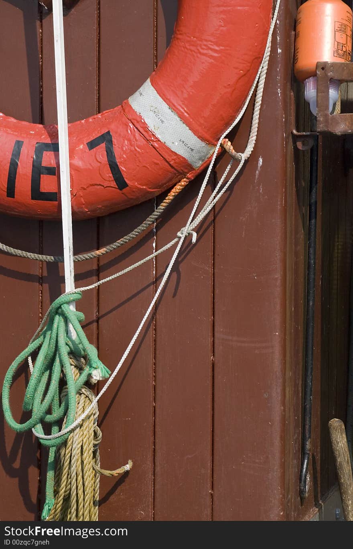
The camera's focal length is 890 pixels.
### Could you tell me whether the white reflective stripe on life ring would fit into a gap 0.063 m wide?
yes

### How broad is the white plastic fitting (m)? Digits only.
0.06

### How far is the coiled tan rope at (80, 462) away from the white plastic fitting at (313, 93) (m)? Digits only.
0.66

### The dark metal rod length (m)? Digits only.
0.60

### the depth at the coiled tan rope at (80, 462) (m)? Digits only.
1.35

### distance from camera to the dark metal rod (m)? Digits only.
1.47

### Give the true size of the white reflective stripe on life ring along its longest axis. In m, please. Digits only.
0.15

